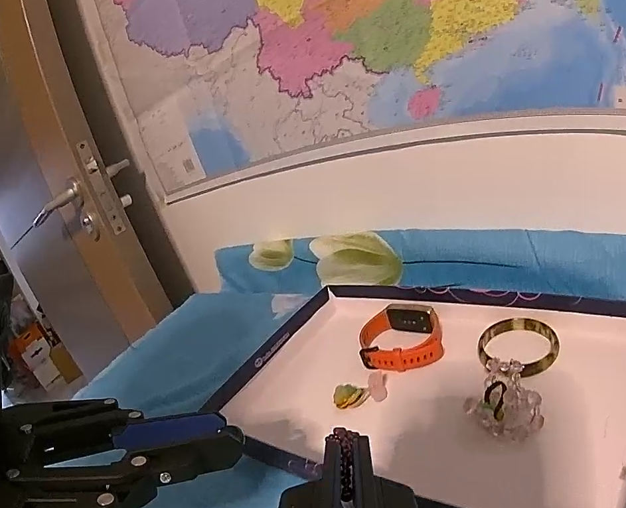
In camera coordinates, the open door at (28, 158) has a depth of 25.8 in.
Of the point at (64, 237) and the point at (384, 237), the shallower in depth is the point at (384, 237).
The distance of the point at (605, 175) from the open door at (28, 158) is about 35.3 in.
From where the picture was taken, the point at (135, 282) is about 24.5 in away.
The point at (470, 482) sits 7.2 in from the camera.
The distance between the lens and the point at (291, 217) is 21.0 in.
From the lens, the point at (605, 175) is about 11.0 in away.
The point at (577, 87) is at a depth of 10.3 in.
